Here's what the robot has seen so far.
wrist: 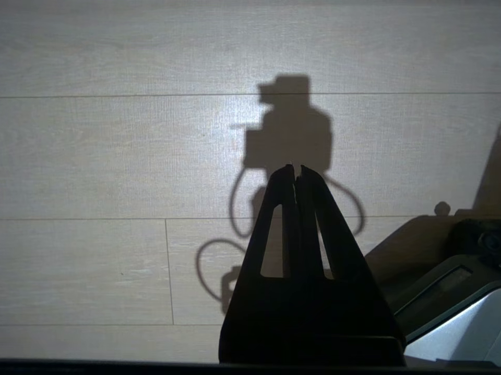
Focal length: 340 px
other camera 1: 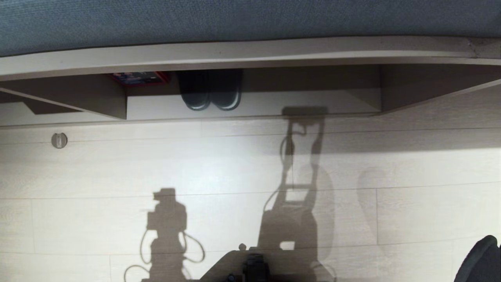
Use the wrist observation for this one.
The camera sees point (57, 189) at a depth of 56.7cm.
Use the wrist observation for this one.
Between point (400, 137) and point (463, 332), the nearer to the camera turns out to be point (463, 332).
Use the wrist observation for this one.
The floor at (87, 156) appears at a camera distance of 55.4cm.
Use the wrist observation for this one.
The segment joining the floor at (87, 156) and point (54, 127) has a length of 6.7cm.
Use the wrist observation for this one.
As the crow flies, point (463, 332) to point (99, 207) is 53.3cm.
